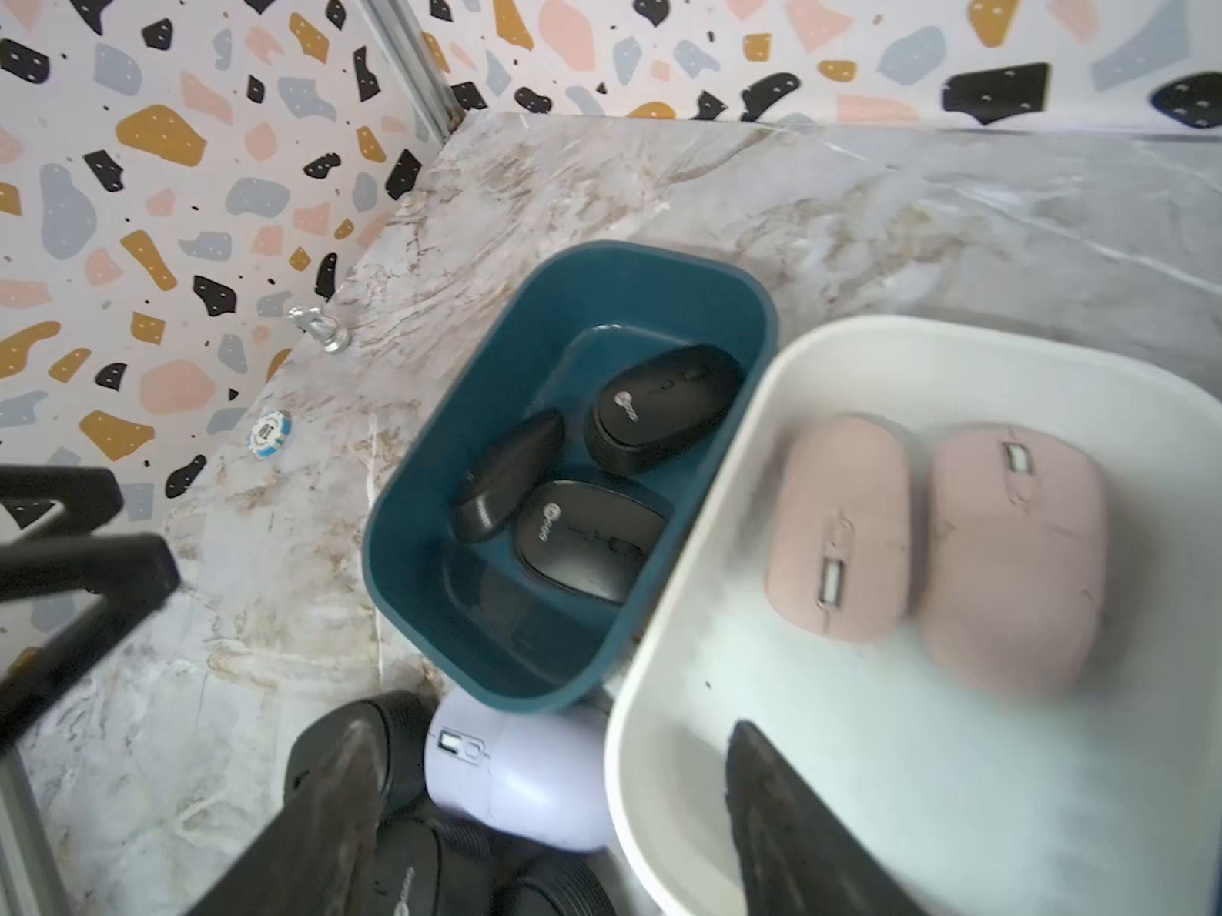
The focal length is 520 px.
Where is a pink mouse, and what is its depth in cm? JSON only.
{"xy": [1019, 521], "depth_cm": 20.9}
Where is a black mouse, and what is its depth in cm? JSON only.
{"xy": [664, 402], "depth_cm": 30.1}
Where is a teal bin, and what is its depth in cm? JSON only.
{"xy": [526, 643], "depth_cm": 29.5}
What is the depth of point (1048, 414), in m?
0.225
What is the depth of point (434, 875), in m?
0.221
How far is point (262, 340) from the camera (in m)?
0.556
